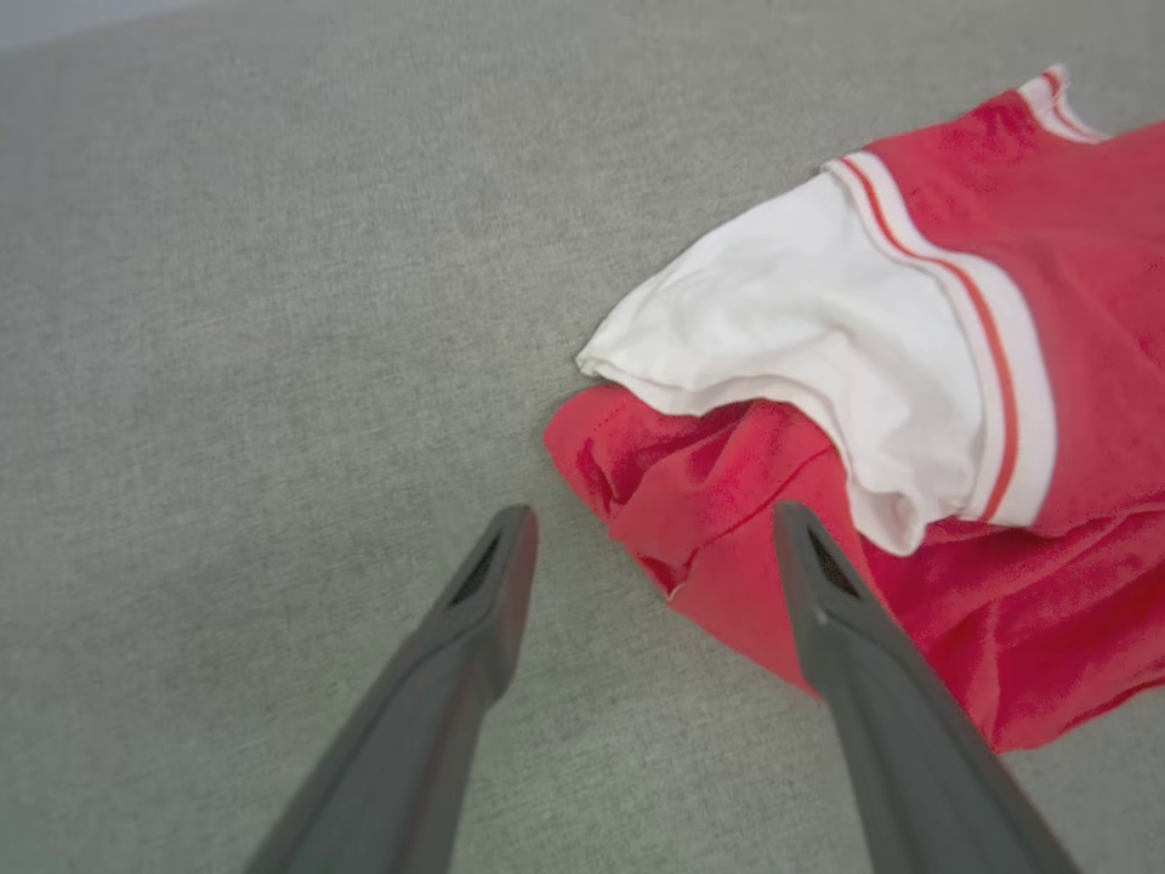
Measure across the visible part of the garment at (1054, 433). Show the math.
Actual size ~ 20.3 cm
Endpoints: (940, 124), (1149, 689)
Size in pixels = sqrt((1149 - 940)**2 + (689 - 124)**2) = 602 px
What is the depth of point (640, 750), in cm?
16.6
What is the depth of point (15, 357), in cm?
19.2
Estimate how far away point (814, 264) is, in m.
0.176
